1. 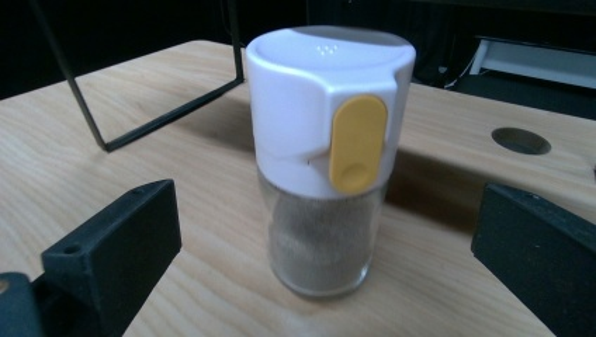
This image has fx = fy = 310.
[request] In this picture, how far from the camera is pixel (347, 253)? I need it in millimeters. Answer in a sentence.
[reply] From the viewpoint of this photo, pixel (347, 253) is 134 millimetres away.
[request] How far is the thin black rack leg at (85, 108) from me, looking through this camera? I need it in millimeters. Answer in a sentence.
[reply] The thin black rack leg at (85, 108) sits 241 millimetres from the camera.
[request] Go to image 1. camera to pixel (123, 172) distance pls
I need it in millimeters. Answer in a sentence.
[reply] Pixel (123, 172) is at a depth of 239 millimetres.
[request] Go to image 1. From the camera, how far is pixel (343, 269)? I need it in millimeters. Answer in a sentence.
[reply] The scene depth at pixel (343, 269) is 140 millimetres.
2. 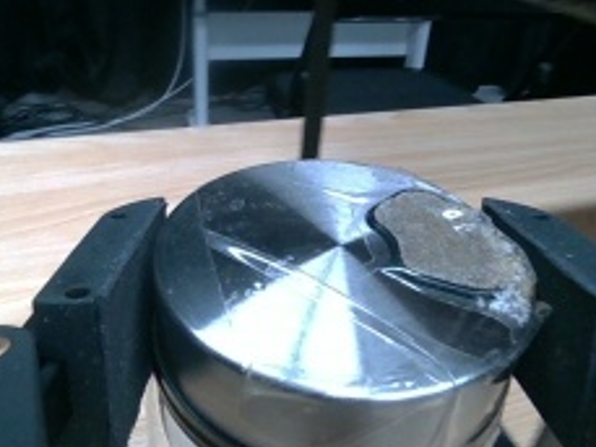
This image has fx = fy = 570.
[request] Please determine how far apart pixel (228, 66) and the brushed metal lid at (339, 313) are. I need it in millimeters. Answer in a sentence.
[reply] The estimated distance from the brushed metal lid at (339, 313) to pixel (228, 66) is 1401 millimetres.
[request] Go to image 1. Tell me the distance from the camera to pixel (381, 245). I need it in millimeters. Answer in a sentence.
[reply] The camera's distance to pixel (381, 245) comes out to 182 millimetres.
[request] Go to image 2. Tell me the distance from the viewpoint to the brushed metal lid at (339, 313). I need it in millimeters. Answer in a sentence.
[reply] The distance from the camera to the brushed metal lid at (339, 313) is 73 millimetres.
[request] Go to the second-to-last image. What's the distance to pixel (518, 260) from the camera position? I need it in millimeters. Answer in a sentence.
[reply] From the lens, pixel (518, 260) is about 75 millimetres away.
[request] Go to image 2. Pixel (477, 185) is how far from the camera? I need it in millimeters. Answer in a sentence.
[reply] The estimated depth of pixel (477, 185) from the camera is 311 millimetres.
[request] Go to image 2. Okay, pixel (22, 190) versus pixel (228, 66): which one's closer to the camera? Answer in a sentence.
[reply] Of pixel (22, 190) and pixel (228, 66), nearest the camera position is pixel (22, 190).
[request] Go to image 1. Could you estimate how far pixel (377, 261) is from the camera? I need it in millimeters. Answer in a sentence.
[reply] The z-distance from the camera to pixel (377, 261) is 173 millimetres.
